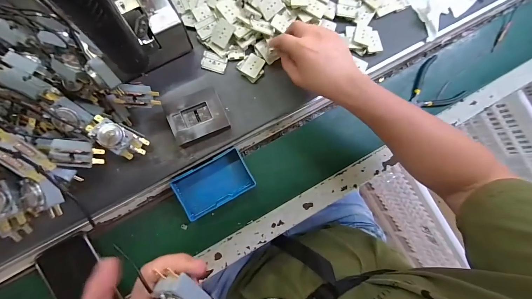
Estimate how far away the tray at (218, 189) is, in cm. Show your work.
Endpoints: (179, 201), (246, 165)
Real size ≈ 12.1 cm
Size in pixels = √((246 − 179)² + (201 − 165)²) = 76 px
Focal length ≈ 260 px
Distance from the camera = focal length × real size / size in pixels = 260 × 12.1 / 76 = 41.4 cm
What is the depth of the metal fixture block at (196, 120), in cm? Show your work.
Endpoints: (169, 125), (221, 103)
Real size ≈ 8.6 cm
Size in pixels = √((221 − 169)² + (125 − 103)²) = 56 px
Distance from the camera = focal length × real size / size in pixels = 260 × 8.6 / 56 = 39.9 cm
